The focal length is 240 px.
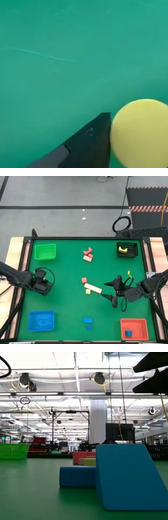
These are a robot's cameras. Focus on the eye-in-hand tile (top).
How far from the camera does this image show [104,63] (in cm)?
16.4

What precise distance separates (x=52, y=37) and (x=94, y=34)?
30 mm

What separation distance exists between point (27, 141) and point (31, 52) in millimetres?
62

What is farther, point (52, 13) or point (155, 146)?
point (52, 13)

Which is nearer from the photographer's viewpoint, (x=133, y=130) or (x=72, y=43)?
(x=133, y=130)

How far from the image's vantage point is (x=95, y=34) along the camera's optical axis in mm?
167

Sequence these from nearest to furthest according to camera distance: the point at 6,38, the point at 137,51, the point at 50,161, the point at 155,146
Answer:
the point at 50,161, the point at 155,146, the point at 137,51, the point at 6,38

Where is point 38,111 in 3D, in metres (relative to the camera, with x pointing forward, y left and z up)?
(0.173, 0.030, -0.019)

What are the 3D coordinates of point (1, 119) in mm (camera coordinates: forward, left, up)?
(179, 56, -25)

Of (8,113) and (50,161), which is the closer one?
(50,161)

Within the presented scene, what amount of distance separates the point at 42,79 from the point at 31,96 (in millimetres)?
14

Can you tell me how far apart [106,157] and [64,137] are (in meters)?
0.08

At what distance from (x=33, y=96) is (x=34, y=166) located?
11.3cm

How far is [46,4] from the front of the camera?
177 mm

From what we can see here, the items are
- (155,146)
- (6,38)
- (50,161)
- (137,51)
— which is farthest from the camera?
(6,38)

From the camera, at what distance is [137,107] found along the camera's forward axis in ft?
0.34

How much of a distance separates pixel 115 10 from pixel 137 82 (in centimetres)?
5.3

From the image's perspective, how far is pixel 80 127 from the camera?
165mm

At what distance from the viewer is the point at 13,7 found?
183 mm

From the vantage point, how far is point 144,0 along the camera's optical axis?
0.16 m

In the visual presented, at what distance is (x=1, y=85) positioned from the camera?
0.18m

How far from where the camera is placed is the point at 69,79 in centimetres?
16.9

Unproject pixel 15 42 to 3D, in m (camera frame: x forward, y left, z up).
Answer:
(0.181, 0.048, 0.030)
